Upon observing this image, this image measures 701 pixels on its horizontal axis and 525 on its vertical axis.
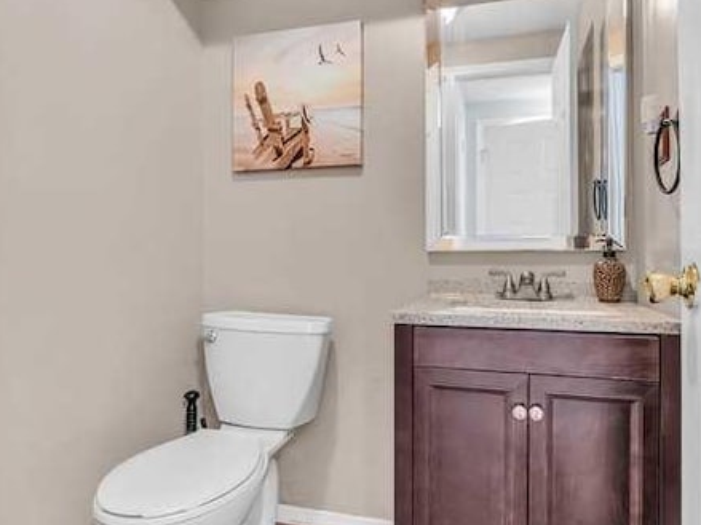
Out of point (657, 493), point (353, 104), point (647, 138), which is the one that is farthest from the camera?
point (353, 104)

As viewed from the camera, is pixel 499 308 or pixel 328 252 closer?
pixel 499 308

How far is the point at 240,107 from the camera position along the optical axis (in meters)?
2.10

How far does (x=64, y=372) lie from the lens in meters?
1.56

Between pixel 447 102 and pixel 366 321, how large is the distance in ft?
2.77

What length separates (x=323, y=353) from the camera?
5.95ft

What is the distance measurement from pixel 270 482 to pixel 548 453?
3.36 feet

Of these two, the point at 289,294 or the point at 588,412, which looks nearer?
the point at 588,412

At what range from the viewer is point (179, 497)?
126 centimetres

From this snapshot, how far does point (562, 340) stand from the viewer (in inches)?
47.2

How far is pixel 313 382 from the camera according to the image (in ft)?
5.91

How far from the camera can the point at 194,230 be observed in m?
2.12

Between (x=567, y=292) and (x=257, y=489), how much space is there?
113 cm

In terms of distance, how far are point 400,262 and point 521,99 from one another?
709mm

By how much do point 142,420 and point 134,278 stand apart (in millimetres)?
486

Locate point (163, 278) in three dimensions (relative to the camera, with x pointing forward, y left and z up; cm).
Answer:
(196, 68, -6)

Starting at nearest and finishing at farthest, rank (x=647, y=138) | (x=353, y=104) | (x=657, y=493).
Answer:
(x=657, y=493) → (x=647, y=138) → (x=353, y=104)

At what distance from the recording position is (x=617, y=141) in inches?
63.1

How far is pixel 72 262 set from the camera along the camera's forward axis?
5.24 feet

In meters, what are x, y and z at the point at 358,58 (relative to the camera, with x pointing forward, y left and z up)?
(1.91, -0.03, 0.76)

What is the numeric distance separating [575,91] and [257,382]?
4.77 ft

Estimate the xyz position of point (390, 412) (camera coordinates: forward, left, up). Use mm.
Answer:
(1896, -151, -548)

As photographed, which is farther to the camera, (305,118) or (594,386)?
(305,118)
